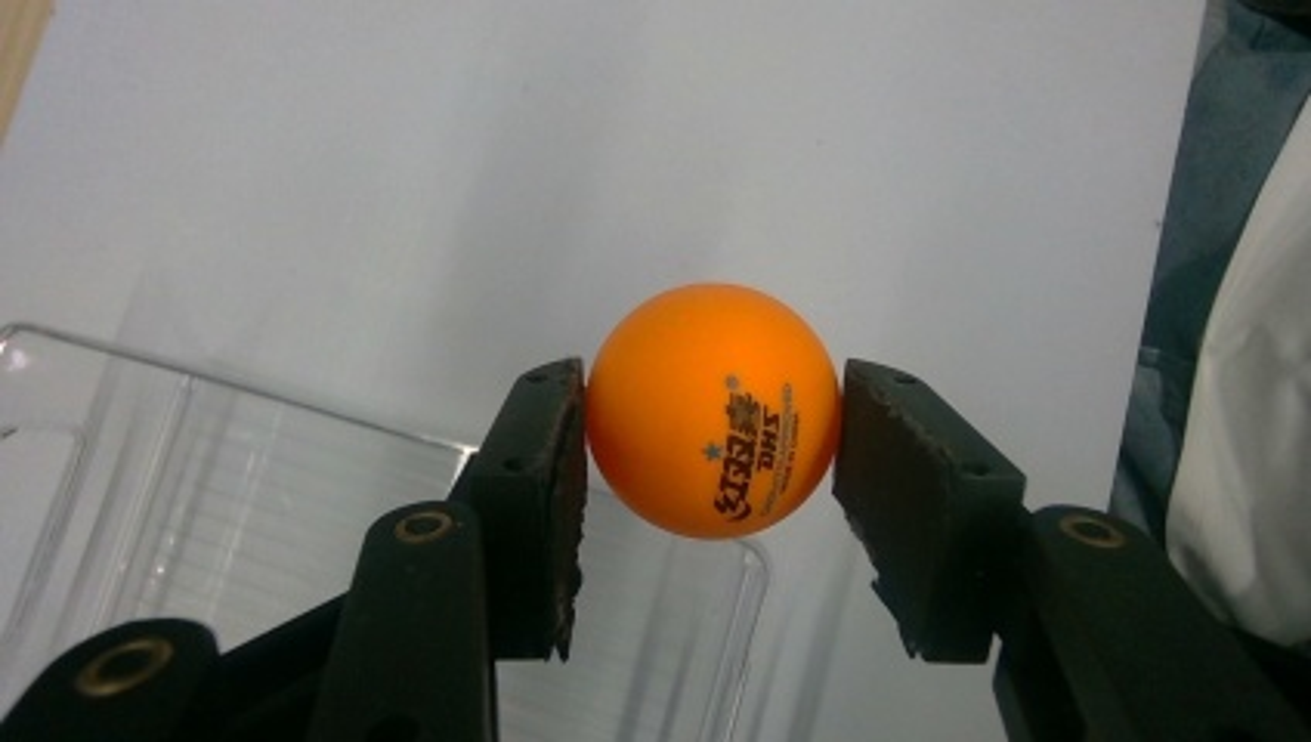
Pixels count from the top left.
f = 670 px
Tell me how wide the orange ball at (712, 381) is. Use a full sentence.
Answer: The breadth of the orange ball at (712, 381) is about 3.3cm.
